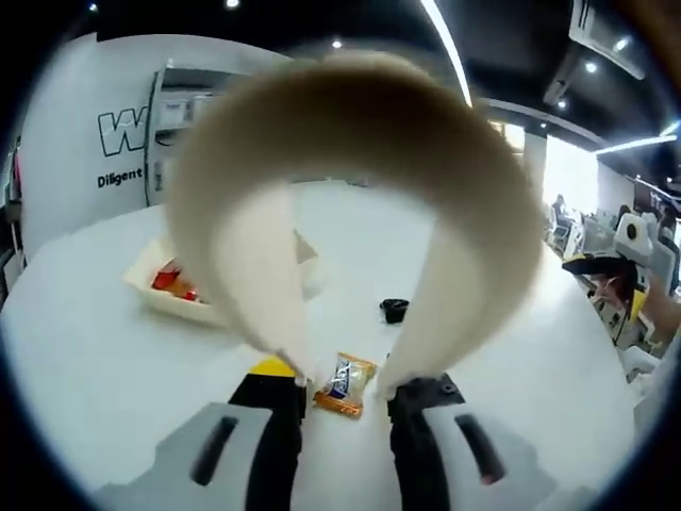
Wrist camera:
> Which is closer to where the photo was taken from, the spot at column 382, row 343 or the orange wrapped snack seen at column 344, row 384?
the orange wrapped snack seen at column 344, row 384
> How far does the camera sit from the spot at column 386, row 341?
160 millimeters
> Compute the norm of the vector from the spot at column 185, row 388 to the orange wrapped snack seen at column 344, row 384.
101 millimeters
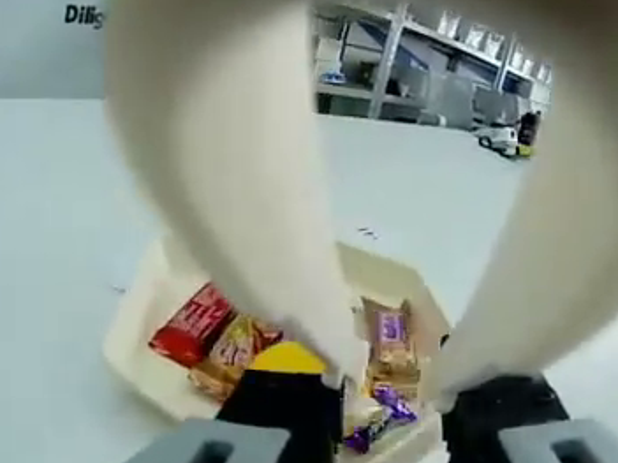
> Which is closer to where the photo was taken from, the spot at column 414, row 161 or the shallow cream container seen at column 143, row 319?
the shallow cream container seen at column 143, row 319
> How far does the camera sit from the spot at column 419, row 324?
221 millimeters
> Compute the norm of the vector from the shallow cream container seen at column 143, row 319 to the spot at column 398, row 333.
148 millimeters
